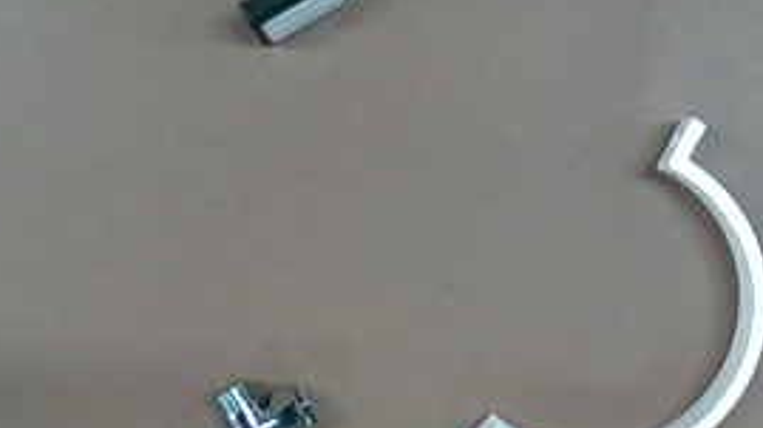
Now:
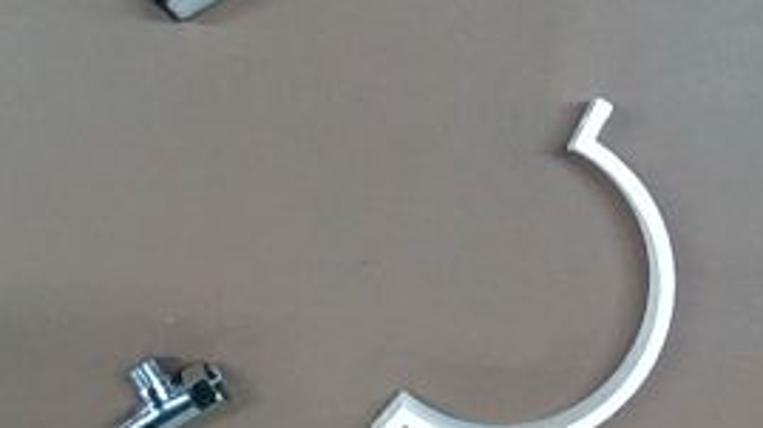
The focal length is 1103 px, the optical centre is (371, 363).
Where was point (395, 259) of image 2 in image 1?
[484, 281]
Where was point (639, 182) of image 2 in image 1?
[732, 202]
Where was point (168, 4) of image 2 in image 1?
[262, 27]
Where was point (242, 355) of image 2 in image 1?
[330, 379]
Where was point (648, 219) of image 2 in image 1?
[741, 238]
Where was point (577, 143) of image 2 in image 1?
[669, 163]
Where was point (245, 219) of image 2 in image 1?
[333, 242]
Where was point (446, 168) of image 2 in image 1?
[536, 190]
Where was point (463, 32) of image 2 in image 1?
[553, 54]
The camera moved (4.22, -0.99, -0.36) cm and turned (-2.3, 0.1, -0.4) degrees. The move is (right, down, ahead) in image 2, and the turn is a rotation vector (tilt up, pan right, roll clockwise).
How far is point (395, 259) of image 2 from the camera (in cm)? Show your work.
Same point in image 1: (484, 281)
Lens distortion: small
Corrected for the turn = (484, 281) rotated by (2.3, -0.1, 0.4) degrees = (483, 237)
Disparity in x = 483 - 395 = 88 px
Pixels from centre = 483 - 371 = 112 px
Depth = (focal length * move right - pixels from centre * move ahead) / disparity = (1103 * 4.22 - 112 * (-0.36)) / 88 = (4654.66 - (-40.32)) / 88 = 4694.98 / 88 = 53.4 cm
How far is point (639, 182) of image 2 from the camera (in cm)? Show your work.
Same point in image 1: (732, 202)
Lens distortion: small
Corrected for the turn = (732, 202) rotated by (2.3, -0.1, 0.4) degrees = (734, 159)
Disparity in x = 734 - 639 = 95 px
Pixels from centre = 734 - 371 = 363 px
Depth = (focal length * move right - pixels from centre * move ahead) / disparity = (1103 * 4.22 - 363 * (-0.36)) / 95 = (4654.66 - (-130.68)) / 95 = 4785.34 / 95 = 50.4 cm
